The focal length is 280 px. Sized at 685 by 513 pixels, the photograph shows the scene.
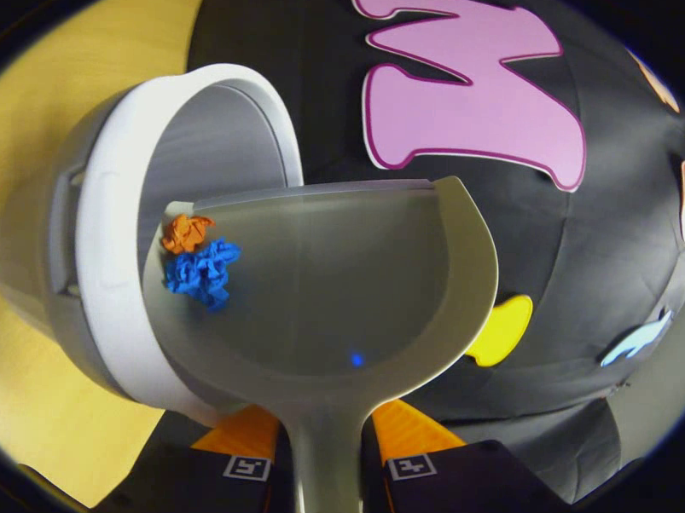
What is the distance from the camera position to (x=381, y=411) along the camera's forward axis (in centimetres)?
10.4

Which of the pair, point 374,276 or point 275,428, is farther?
point 374,276

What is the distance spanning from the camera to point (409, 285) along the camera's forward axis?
6.27 inches

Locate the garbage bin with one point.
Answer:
[120,234]

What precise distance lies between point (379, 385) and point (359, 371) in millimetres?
22

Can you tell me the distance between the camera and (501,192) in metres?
0.328

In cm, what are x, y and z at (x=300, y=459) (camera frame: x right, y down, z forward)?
(-1.4, 8.5, 7.3)

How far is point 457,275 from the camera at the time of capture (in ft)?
0.512

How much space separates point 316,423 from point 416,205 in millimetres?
153

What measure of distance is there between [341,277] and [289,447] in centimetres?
11.0

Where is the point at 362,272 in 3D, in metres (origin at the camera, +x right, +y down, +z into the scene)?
(0.012, 0.011, 0.162)

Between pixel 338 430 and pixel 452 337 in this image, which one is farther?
pixel 452 337

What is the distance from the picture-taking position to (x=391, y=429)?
0.287 feet

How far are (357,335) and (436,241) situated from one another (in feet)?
0.270

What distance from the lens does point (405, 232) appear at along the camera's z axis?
0.168 metres

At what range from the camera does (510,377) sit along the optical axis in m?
0.494

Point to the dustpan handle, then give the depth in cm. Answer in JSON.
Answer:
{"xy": [329, 456], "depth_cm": 7.6}

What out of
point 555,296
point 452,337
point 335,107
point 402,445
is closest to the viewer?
point 402,445

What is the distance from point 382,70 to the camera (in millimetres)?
248
